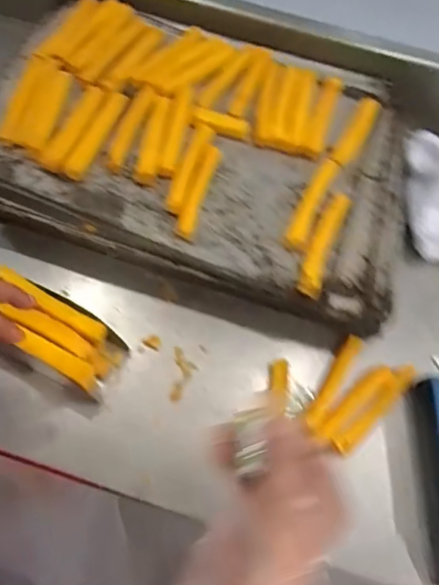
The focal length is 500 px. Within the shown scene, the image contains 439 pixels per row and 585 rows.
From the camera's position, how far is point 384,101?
0.676 metres

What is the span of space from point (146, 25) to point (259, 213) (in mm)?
305

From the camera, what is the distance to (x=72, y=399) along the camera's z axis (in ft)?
1.714

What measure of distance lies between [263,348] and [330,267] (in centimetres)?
11.3

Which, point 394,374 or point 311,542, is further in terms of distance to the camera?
point 394,374

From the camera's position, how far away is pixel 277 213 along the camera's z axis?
0.581 meters

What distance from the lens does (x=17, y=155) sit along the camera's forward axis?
55.0 centimetres

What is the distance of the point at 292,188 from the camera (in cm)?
59.6

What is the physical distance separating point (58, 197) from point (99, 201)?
4.6cm

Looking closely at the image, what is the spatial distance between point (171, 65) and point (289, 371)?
1.312 ft

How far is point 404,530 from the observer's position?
21.29 inches

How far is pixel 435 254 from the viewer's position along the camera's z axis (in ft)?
2.080

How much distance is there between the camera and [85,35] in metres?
0.617

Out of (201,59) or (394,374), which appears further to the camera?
(201,59)

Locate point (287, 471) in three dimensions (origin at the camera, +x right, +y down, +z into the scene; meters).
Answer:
(0.045, 0.120, 0.346)

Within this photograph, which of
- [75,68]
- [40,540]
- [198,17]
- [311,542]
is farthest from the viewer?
[40,540]

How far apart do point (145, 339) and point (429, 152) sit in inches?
16.54

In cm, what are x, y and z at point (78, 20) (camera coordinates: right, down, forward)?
(-18.2, -35.1, 62.8)

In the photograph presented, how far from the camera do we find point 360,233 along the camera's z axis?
1.963 ft

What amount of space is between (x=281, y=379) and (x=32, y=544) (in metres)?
0.757

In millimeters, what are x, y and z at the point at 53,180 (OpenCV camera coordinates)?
(-188, -127, 550)

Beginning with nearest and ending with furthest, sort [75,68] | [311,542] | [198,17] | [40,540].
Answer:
1. [311,542]
2. [75,68]
3. [198,17]
4. [40,540]

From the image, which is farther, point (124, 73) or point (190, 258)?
point (124, 73)
